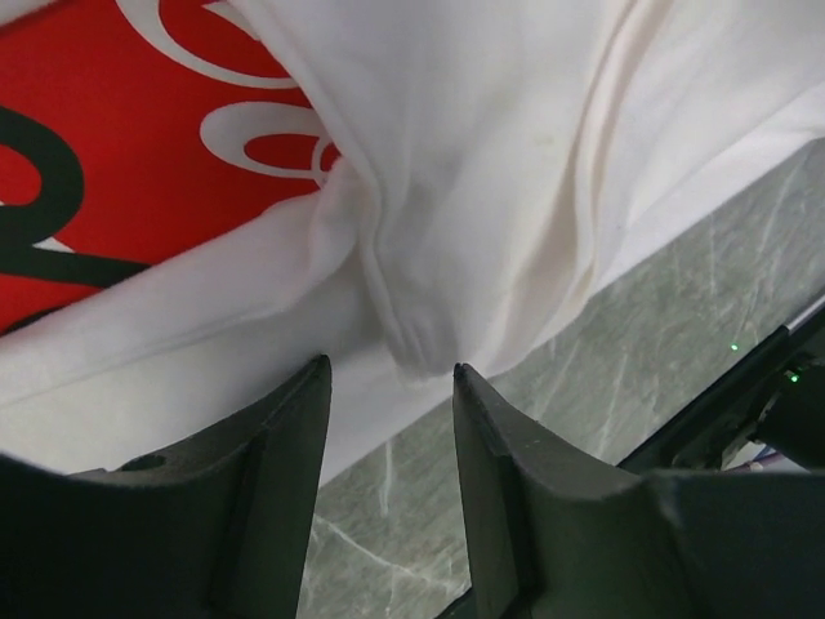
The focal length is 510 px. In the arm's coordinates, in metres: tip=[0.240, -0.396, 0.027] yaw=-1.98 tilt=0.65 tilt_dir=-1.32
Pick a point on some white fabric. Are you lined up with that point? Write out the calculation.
White fabric: at (529, 142)
Going straight down, the gripper lands at: (374, 355)
Gap right in the image ≈ 0.045 m
Gap up in the image ≈ 0.062 m
Image right, in the arm's axes = (cos(yaw), sin(yaw)) = (cos(-1.98), sin(-1.98)) = (-0.398, -0.917)
Image up, in the arm's axes = (-sin(yaw), cos(yaw)) = (0.917, -0.398)
Move = gap right · image right + gap up · image up = 0.045 · (-0.398, -0.917) + 0.062 · (0.917, -0.398) = (0.039, -0.066) m
Goal = tip + move = (0.240, -0.396) + (0.039, -0.066) = (0.279, -0.462) m
Distance to move = √(0.039² + (-0.066)²) = 0.077 m
Lined up (within 0.02 m)? 0.077 ≥ 0.02, so no
